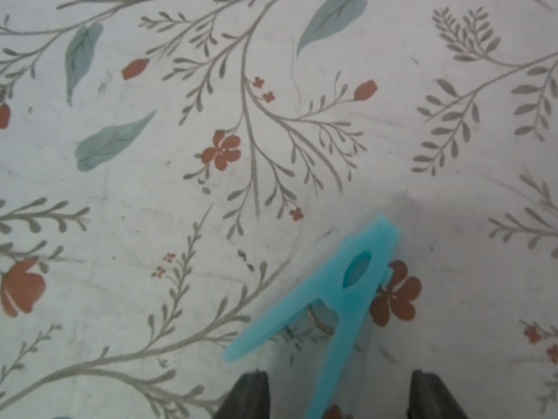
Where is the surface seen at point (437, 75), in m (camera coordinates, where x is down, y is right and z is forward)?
(-0.043, 0.055, 0.120)

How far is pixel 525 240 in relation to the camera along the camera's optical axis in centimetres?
10.1

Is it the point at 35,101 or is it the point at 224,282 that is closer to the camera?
the point at 224,282

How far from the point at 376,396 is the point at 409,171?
0.062 metres

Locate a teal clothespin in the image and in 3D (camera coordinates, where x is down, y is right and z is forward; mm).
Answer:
(340, 297), at (21, 17, 99)

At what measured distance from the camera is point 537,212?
10.2 centimetres

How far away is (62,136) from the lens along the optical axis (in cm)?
14.9

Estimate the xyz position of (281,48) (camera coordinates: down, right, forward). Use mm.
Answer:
(-56, 2, 137)

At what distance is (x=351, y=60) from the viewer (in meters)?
0.129

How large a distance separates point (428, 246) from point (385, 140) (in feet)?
0.114

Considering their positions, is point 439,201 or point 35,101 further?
point 35,101

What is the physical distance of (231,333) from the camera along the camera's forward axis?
11.6cm

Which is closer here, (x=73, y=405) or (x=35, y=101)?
(x=73, y=405)

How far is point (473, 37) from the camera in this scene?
0.120 meters

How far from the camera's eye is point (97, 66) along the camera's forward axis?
6.04 inches

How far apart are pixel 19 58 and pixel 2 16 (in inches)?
0.96

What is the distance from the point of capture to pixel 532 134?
0.107m

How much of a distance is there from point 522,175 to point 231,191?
9.3 centimetres
